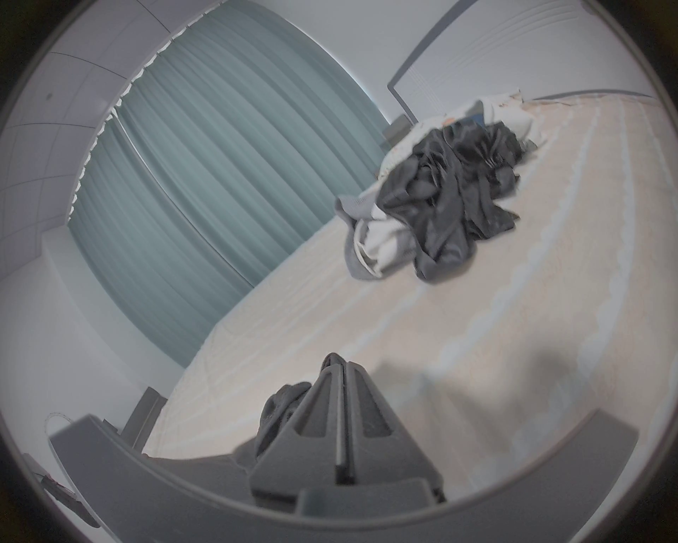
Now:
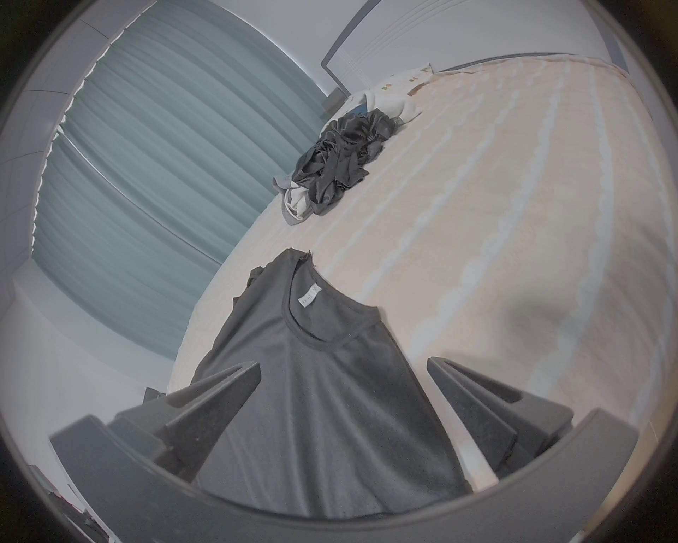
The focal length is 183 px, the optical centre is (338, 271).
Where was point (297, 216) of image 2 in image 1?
[372, 269]
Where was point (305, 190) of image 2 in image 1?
[402, 228]
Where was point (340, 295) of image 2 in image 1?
out of view
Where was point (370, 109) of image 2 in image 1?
[489, 121]
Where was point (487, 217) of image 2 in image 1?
out of view
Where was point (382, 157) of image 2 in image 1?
[527, 193]
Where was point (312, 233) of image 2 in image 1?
[417, 321]
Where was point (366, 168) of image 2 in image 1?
[505, 207]
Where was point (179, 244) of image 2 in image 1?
[213, 256]
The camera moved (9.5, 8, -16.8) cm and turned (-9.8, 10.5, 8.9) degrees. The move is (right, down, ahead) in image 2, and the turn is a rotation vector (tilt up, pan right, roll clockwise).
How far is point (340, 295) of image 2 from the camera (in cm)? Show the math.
Same point in image 1: out of view, so can't triangulate
Estimated depth ≈ 19.6 cm
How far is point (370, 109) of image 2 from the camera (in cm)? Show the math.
Same point in image 1: (489, 121)
Lens distortion: too large to triangulate
Estimated depth ≈ 34.9 cm
